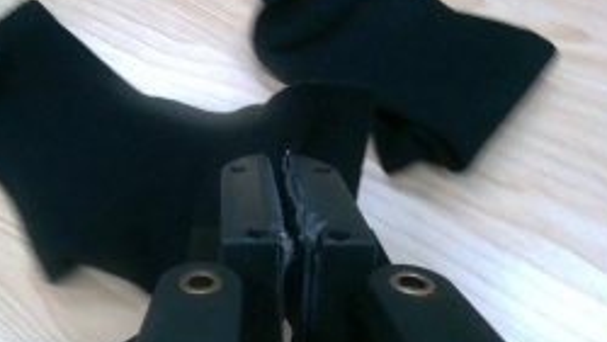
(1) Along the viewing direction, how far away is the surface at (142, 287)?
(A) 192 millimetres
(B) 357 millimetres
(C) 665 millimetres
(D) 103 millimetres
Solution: (A)
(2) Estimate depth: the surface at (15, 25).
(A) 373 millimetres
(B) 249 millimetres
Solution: (B)
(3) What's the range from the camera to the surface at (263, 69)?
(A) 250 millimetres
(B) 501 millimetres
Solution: (A)
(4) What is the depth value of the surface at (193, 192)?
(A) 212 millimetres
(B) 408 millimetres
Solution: (A)
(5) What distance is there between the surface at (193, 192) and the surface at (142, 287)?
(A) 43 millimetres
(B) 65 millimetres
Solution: (A)
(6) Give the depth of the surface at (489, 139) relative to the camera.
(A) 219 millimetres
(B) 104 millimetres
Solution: (A)
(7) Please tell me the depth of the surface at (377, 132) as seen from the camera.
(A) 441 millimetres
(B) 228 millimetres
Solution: (B)
